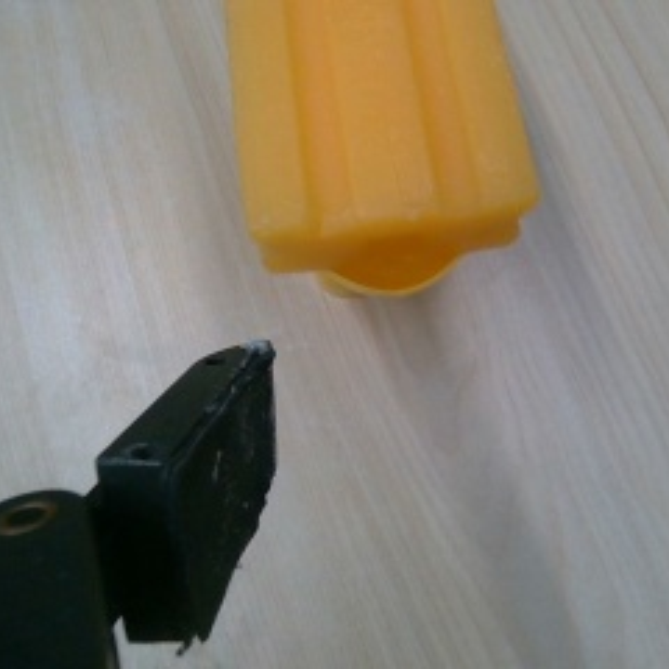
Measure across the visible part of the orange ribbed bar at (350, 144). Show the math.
Actual size ≈ 7.1 cm
Opposite edges: (239, 153), (526, 131)
Size in the image = √((526 - 239)² + (153 - 131)²) = 288 px
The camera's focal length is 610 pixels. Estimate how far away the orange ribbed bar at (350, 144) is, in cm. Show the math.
Depth = focal length × actual size / size in the image = 610 × 7.1 / 288 = 15.0 cm
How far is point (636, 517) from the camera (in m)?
0.21
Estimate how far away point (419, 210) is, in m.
0.14
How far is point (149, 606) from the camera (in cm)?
6.9
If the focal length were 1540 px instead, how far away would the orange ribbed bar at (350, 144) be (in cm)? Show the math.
Depth = focal length × actual size / size in the image = 1540 × 7.1 / 288 = 38.0 cm
